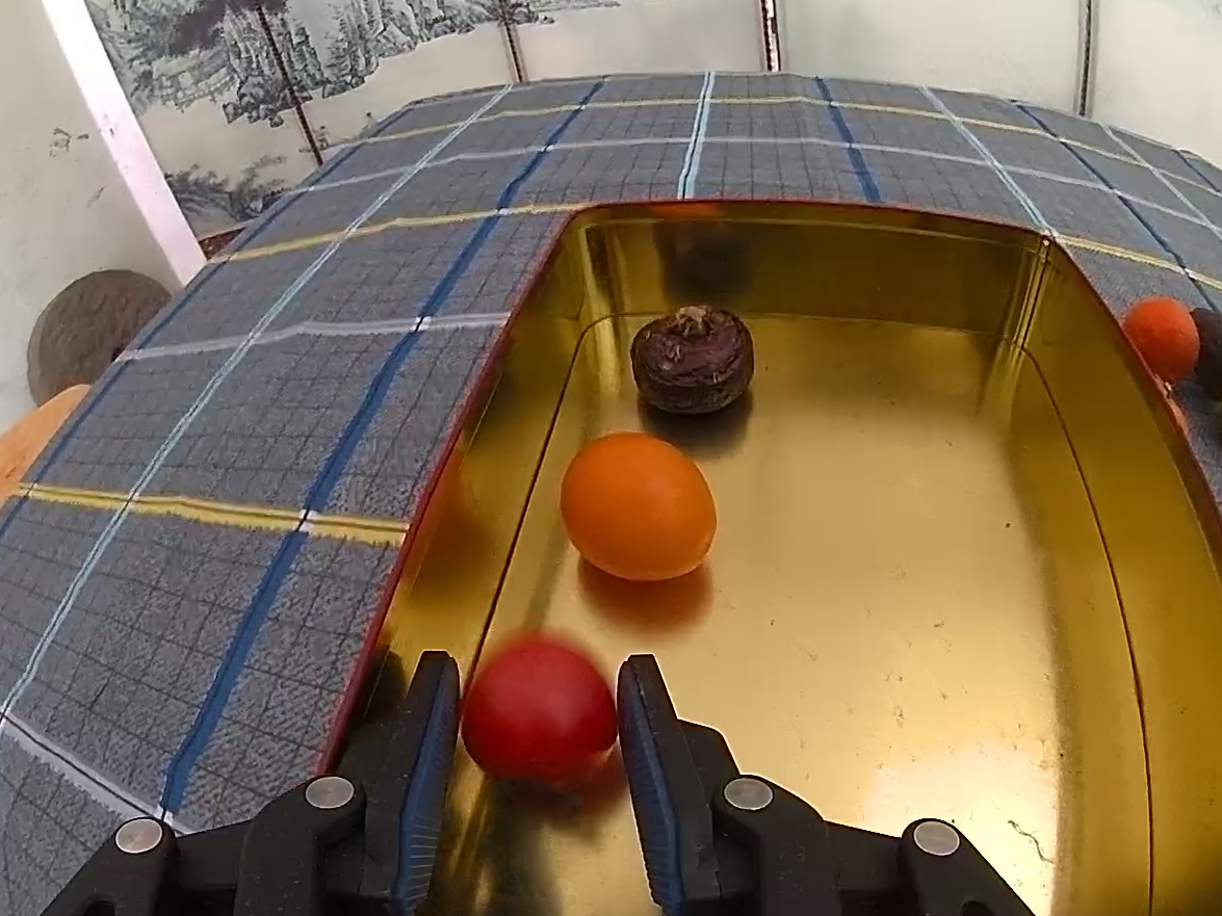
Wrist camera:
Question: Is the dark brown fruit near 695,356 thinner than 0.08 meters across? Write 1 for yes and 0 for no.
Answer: 1

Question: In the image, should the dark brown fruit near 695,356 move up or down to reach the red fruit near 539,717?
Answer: down

